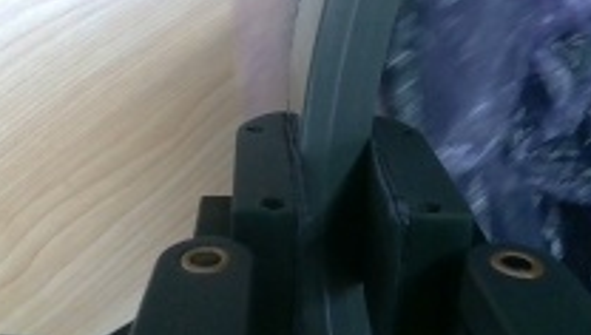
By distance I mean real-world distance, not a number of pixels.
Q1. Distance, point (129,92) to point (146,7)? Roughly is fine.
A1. 5 centimetres

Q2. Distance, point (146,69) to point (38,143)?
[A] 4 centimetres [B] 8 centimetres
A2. [B] 8 centimetres

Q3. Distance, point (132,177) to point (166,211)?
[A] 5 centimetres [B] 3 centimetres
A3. [B] 3 centimetres

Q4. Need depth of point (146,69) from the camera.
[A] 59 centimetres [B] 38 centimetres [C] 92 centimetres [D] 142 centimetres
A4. [B] 38 centimetres

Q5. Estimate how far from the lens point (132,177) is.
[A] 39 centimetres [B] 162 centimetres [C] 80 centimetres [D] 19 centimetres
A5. [A] 39 centimetres

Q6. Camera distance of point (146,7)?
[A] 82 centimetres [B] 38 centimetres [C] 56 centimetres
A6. [B] 38 centimetres

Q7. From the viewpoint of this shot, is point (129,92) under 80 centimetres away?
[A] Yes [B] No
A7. [A] Yes

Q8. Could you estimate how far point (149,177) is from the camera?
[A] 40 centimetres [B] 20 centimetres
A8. [A] 40 centimetres

